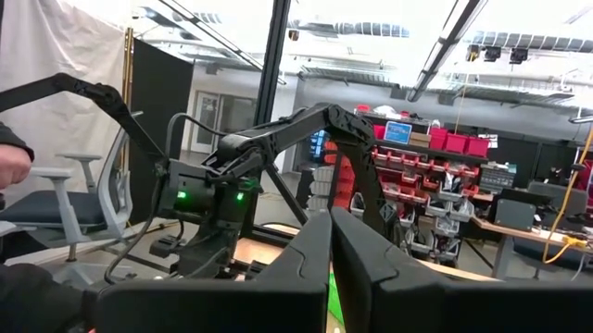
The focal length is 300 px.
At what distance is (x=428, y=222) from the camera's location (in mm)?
2071

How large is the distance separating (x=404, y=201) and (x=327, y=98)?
288.3cm

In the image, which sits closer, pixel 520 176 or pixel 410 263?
pixel 410 263

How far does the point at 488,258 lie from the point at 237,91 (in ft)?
13.155

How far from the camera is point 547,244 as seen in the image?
5.762 ft

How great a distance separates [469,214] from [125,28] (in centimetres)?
278.6

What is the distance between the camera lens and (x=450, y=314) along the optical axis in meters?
0.035

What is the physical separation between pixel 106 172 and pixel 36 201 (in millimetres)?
417

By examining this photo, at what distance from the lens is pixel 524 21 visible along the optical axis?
3057 mm

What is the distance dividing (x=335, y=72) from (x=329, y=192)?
100.51 inches

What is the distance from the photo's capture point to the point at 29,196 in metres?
1.614

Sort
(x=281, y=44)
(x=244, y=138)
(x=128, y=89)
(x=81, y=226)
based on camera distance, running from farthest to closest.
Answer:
(x=128, y=89), (x=81, y=226), (x=281, y=44), (x=244, y=138)

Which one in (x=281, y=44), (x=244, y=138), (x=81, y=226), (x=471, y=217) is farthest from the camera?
(x=471, y=217)

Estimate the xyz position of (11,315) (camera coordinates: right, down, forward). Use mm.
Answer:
(-371, 193, 385)

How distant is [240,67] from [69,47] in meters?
3.065

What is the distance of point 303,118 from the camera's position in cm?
49.4

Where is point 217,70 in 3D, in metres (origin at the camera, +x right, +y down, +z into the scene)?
(-1.299, -1.552, 4.795)

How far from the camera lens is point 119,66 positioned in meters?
2.153

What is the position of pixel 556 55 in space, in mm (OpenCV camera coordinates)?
(2963, -1279, 3402)

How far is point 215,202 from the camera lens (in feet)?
1.388

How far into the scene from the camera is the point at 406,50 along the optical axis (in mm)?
3838

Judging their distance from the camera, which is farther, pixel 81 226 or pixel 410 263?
pixel 81 226

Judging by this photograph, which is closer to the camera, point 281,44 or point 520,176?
point 281,44
